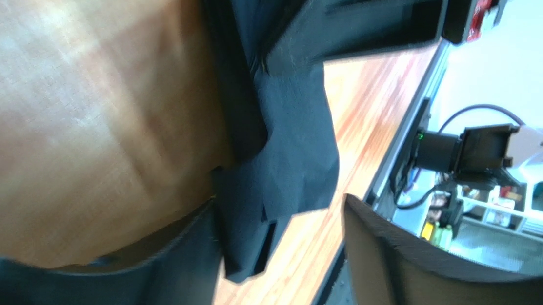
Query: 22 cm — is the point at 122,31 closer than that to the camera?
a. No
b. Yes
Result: b
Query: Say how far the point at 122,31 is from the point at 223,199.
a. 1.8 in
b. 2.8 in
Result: b
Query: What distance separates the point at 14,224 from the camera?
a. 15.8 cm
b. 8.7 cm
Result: b
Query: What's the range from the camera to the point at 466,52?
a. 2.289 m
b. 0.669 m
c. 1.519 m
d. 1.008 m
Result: b
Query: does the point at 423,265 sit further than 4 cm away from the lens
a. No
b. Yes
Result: b
